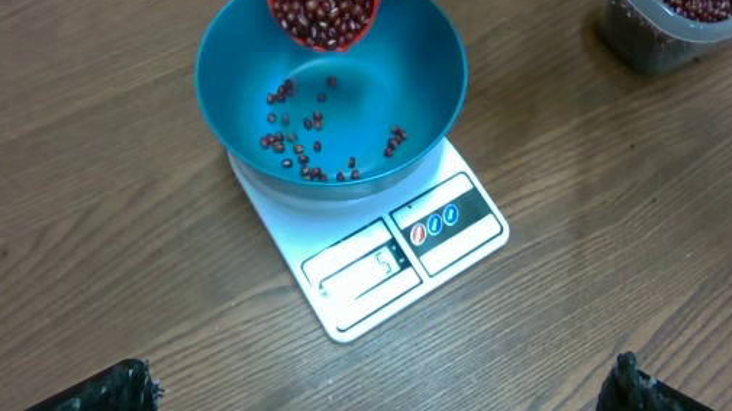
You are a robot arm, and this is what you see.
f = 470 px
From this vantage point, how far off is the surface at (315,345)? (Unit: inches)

13 inches

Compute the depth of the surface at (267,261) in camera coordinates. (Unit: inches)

14 inches

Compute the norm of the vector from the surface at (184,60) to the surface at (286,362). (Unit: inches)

11 inches

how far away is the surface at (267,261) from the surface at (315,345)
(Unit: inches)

3 inches

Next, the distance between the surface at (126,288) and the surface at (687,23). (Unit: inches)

18 inches

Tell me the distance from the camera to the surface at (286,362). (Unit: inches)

13 inches

